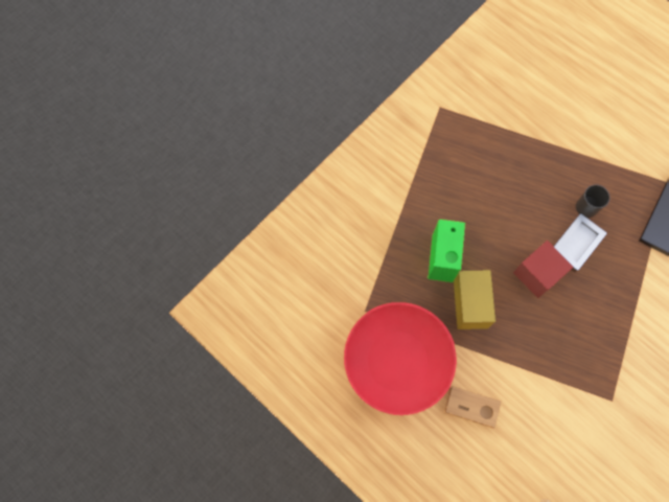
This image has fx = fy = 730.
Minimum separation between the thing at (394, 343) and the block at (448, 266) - 55 millimetres
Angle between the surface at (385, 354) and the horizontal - 0 degrees
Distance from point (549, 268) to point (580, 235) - 104 millimetres
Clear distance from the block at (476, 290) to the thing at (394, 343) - 23 millimetres
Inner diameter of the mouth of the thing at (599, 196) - 36 millimetres
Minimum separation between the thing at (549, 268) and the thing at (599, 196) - 90 millimetres
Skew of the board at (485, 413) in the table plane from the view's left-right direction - 17 degrees
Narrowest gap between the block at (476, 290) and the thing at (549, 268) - 47 millimetres
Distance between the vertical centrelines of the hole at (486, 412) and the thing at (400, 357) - 143 millimetres
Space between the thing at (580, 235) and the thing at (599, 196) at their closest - 5 millimetres
